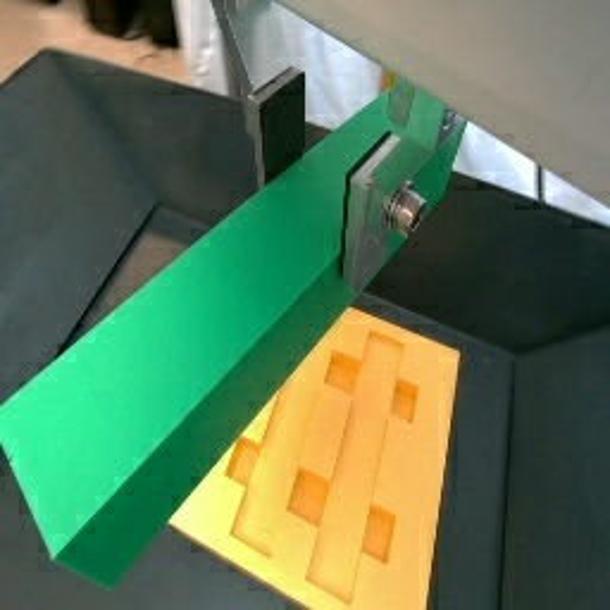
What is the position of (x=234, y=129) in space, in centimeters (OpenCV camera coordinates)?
(-7.8, -16.2, 45.8)

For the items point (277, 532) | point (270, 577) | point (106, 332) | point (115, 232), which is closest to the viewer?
point (106, 332)

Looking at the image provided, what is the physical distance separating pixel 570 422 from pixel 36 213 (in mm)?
636

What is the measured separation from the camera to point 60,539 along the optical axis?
0.078 meters

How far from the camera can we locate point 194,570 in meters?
0.363

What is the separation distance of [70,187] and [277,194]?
1.549 ft

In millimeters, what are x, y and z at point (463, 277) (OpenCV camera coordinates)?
(193, -24, 432)

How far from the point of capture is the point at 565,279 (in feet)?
1.259

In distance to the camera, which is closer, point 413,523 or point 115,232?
point 413,523

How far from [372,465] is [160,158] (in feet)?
1.361

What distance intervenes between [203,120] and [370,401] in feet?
1.069

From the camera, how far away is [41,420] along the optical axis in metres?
0.090

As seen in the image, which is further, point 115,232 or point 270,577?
point 115,232

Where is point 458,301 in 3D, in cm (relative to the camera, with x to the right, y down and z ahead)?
(19.6, -0.3, 45.3)

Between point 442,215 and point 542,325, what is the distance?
154mm

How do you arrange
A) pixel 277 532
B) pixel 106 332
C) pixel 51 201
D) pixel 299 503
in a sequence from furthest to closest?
pixel 51 201, pixel 299 503, pixel 277 532, pixel 106 332

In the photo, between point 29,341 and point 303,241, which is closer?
point 303,241

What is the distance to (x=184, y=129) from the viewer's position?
483 millimetres

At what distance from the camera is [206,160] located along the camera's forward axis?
49.9 centimetres

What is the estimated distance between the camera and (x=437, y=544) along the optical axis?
1.217 feet

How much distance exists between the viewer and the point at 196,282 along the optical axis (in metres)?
0.115

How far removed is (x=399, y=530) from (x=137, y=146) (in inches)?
19.42

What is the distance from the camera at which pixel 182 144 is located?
1.627ft
